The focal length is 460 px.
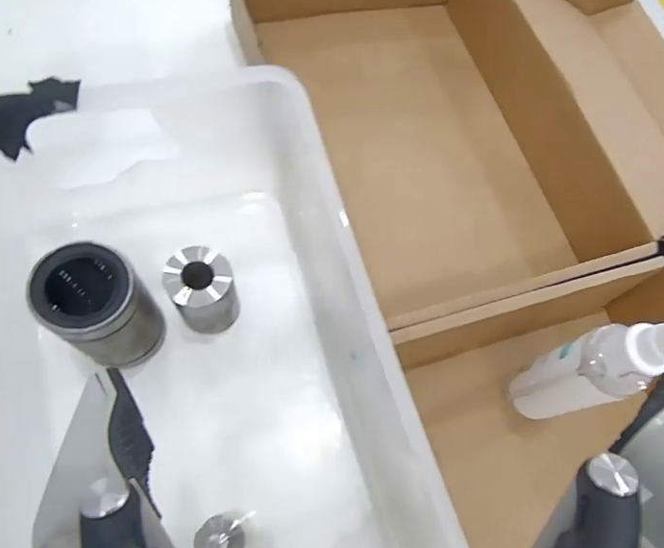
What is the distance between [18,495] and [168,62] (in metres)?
0.331

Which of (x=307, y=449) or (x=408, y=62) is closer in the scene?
(x=307, y=449)

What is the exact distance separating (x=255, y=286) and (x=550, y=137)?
258 mm

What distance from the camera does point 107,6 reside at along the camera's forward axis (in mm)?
423

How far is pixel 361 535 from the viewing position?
260 millimetres

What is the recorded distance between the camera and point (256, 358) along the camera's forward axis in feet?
0.996

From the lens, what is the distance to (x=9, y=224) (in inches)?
12.34

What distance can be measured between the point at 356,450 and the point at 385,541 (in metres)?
0.058

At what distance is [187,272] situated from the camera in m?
0.275

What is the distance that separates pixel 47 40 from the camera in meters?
0.401

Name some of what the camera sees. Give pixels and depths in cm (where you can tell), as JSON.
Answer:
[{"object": "steel cylinder", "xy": [200, 288], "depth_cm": 28.5}, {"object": "black ringed bushing", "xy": [89, 305]}]

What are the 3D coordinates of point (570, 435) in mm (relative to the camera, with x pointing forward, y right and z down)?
(293, 164, 111)

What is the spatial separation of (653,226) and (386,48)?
0.890ft

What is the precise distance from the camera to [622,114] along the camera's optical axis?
39.4cm

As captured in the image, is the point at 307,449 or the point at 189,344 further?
the point at 189,344

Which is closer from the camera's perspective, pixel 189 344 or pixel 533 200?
pixel 189 344

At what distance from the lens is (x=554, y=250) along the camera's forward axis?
0.356 metres

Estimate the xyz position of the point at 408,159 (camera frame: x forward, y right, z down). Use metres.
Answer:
(0.380, 0.060, -0.092)
